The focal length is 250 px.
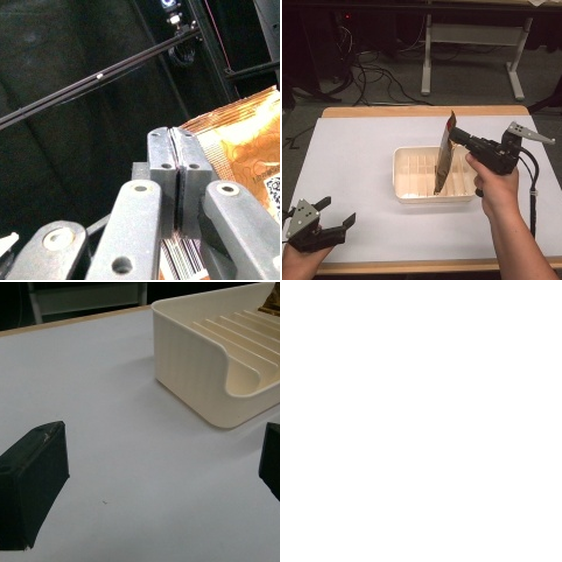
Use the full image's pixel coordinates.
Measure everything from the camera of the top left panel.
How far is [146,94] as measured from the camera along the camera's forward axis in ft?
4.394

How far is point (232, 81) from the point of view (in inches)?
55.13

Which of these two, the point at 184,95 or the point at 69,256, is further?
the point at 184,95

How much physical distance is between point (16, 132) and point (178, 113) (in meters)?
0.823

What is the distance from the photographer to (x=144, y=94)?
1333 millimetres

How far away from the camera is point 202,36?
1.354 metres

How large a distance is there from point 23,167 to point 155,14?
3.261ft

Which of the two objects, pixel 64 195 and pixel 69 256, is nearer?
pixel 69 256

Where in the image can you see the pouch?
[251,154]

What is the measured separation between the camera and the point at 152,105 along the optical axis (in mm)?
1355

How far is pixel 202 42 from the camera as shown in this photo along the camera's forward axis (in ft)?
4.519

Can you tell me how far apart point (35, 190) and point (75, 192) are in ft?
0.559

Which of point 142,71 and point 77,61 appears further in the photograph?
point 142,71

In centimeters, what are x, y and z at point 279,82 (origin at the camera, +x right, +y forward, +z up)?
(74.4, 132.5, 30.9)

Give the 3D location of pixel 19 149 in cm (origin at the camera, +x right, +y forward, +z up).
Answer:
(-50.4, 107.3, -4.1)

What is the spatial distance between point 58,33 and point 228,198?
124.6 centimetres

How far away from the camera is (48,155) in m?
1.125

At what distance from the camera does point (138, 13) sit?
1.300 m
